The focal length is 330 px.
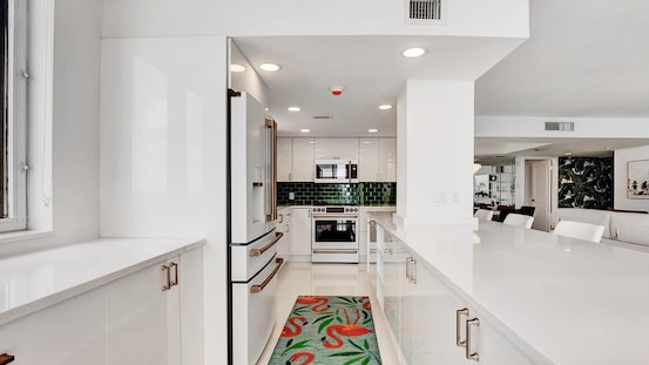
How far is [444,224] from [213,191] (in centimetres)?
174

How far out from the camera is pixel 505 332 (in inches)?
26.5

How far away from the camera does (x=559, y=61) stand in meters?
2.85

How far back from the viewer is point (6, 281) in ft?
3.51

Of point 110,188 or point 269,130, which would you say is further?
point 269,130

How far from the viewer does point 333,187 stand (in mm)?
6064

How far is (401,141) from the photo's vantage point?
9.57 ft

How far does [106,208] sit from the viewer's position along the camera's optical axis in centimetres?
201

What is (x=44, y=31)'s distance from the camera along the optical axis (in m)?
1.69

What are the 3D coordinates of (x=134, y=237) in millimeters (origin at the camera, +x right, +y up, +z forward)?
(-1107, -324, 1995)

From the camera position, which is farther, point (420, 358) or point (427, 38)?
point (427, 38)

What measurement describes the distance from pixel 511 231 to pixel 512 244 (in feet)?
2.04

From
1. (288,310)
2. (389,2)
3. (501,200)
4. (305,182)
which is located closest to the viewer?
(389,2)

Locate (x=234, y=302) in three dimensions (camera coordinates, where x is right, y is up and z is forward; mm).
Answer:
(-526, -702, 1966)

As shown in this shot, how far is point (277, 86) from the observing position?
295cm

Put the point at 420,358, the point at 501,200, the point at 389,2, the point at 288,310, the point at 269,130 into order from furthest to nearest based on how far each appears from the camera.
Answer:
the point at 501,200 → the point at 288,310 → the point at 269,130 → the point at 389,2 → the point at 420,358

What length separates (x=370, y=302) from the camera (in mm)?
3414

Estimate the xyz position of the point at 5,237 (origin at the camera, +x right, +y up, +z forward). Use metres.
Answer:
(-1.34, -0.23, 1.46)

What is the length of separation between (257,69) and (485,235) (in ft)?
6.48

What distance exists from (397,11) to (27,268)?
2065 millimetres

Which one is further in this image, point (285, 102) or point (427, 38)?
point (285, 102)

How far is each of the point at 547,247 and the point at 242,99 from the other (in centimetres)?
181

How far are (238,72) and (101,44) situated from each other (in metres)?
0.78
